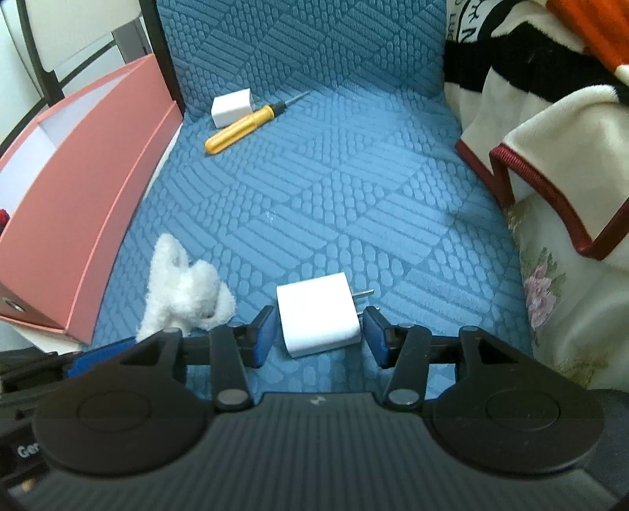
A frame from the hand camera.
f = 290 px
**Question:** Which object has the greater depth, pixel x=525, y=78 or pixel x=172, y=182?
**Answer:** Pixel x=172, y=182

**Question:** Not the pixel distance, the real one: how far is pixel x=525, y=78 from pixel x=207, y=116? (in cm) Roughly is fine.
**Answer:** 38cm

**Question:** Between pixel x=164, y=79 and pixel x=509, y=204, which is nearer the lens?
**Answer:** Pixel x=509, y=204

